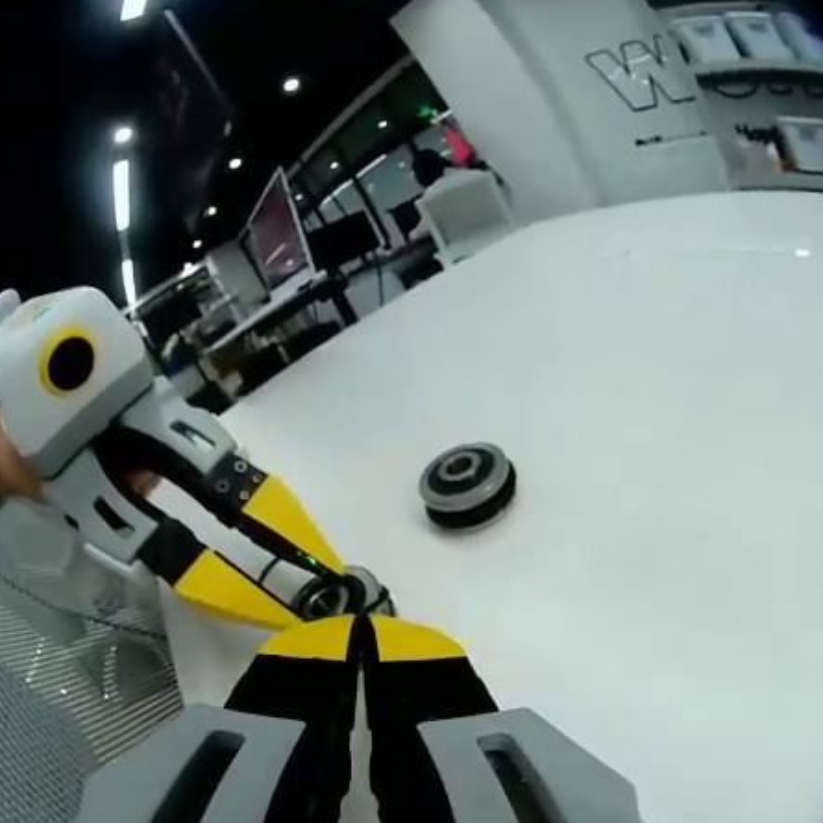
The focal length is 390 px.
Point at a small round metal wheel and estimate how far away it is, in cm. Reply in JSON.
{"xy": [470, 483], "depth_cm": 15.7}
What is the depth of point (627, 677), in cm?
7.3
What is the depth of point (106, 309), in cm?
11.2
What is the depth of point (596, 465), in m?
0.151
